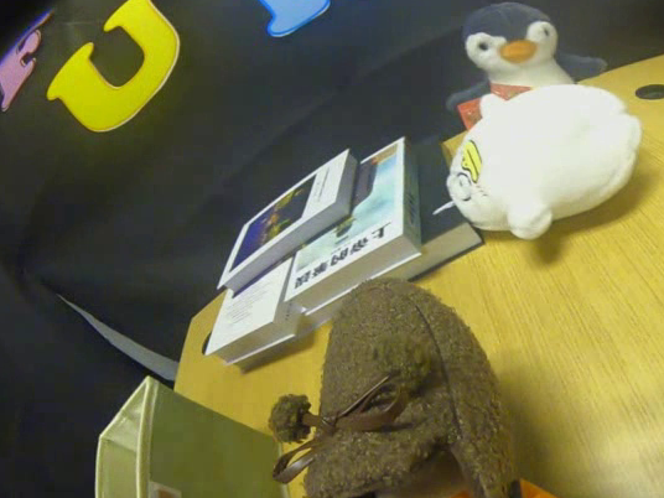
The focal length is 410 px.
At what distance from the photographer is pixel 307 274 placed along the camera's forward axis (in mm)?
464

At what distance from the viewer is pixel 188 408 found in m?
0.35

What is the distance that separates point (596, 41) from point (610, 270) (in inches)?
21.08

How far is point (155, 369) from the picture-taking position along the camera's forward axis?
110.7cm

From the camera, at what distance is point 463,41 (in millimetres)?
386

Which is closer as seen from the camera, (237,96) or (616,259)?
(616,259)

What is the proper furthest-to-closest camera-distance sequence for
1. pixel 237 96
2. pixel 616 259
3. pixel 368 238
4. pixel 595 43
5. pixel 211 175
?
pixel 211 175, pixel 237 96, pixel 595 43, pixel 368 238, pixel 616 259

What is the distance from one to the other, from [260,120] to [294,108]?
0.221ft

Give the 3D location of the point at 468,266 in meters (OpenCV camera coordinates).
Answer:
(0.133, 0.019, 0.381)

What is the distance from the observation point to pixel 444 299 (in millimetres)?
380

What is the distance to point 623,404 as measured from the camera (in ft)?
0.63

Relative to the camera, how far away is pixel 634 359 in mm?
205

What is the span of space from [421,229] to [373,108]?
1.279 feet

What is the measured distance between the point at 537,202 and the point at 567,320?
0.376 feet

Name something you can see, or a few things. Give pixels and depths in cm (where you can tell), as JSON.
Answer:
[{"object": "penguin plush", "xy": [515, 47], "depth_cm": 34.2}, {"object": "brown fuzzy shoe", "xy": [404, 400]}, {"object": "white plush toy", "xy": [553, 166], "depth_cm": 28.9}]

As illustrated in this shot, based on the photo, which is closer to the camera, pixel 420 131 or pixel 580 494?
pixel 580 494

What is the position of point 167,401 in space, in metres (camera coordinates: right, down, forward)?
(-0.167, 0.143, 0.337)

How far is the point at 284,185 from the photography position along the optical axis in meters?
0.81
